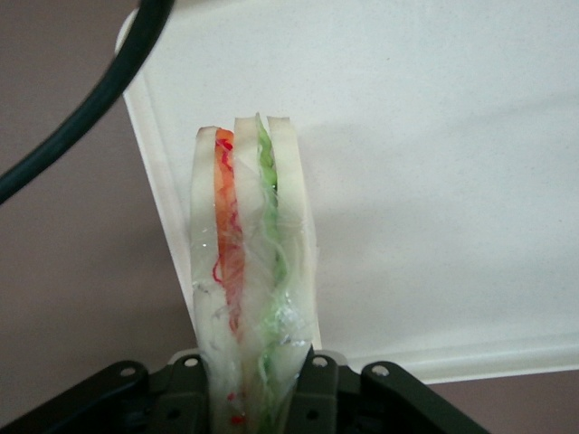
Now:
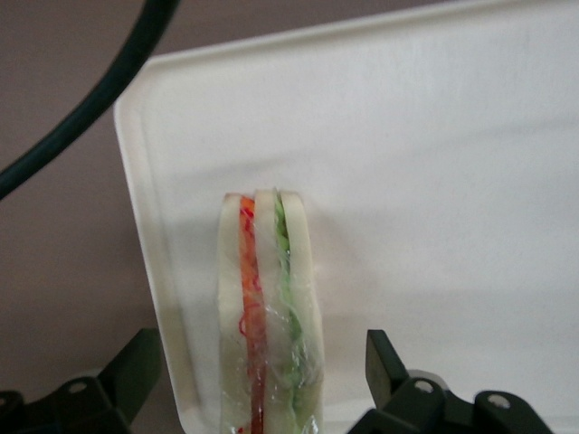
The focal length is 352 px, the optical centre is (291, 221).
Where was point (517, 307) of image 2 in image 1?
[533, 224]
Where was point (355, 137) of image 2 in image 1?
[356, 64]
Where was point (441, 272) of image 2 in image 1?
[453, 195]
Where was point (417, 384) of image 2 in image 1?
on the gripper
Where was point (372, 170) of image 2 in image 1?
[375, 96]
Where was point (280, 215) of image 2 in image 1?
moved
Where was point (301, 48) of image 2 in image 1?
out of view
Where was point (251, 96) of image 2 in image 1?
[248, 32]
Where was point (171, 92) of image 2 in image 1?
[167, 38]
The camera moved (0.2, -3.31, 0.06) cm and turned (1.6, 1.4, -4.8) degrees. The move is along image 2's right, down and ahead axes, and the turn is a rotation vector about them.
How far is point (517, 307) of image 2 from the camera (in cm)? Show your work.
In image 1: (533, 224)
Lens distortion: small
With the camera's turn undone = (533, 224) rotated by (-1.6, -1.4, 4.8) degrees = (519, 253)
Shift in y = 253 - 307 = -54 px
Pixels from centre = 253 - 221 = 32 px
Depth = (focal length × move down - pixels from centre × move ahead) / shift = (352 × (-3.31) - 32 × 0.06) / (-54) = (-1165.12 - 1.92) / (-54) = -1167.04 / (-54) = 21.6 cm
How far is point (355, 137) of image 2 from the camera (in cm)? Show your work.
In image 1: (356, 64)
Lens distortion: small
With the camera's turn undone = (356, 64) rotated by (-1.6, -1.4, 4.8) degrees = (359, 82)
Shift in y = 82 - 137 = -55 px
Pixels from centre = 82 - 221 = -139 px
Depth = (focal length × move down - pixels from centre × move ahead) / shift = (352 × (-3.31) - (-139) × 0.06) / (-55) = (-1165.12 - (-8.34)) / (-55) = -1156.78 / (-55) = 21.0 cm
